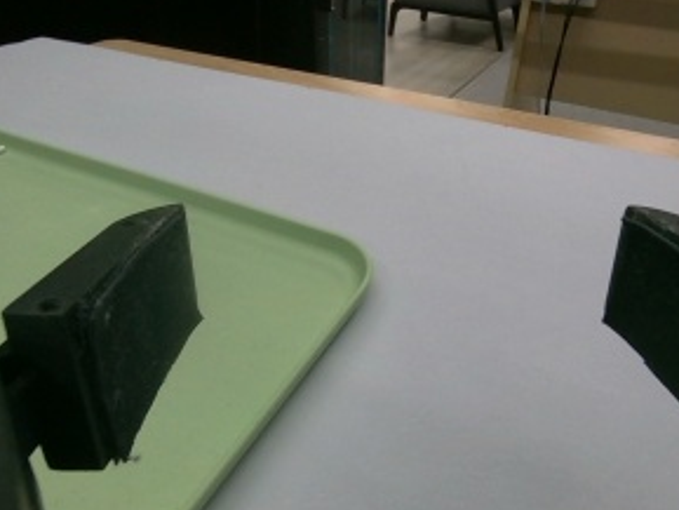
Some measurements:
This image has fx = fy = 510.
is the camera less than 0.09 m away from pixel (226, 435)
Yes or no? no
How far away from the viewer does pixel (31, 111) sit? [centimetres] It's about 47.6 cm away.
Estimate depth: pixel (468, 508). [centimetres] Around 17.5 cm.
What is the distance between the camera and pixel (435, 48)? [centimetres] Somewhere near 312.1 cm.
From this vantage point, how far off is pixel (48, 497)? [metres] Pixel (48, 497) sits about 0.177 m away.
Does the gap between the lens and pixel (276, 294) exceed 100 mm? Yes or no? yes
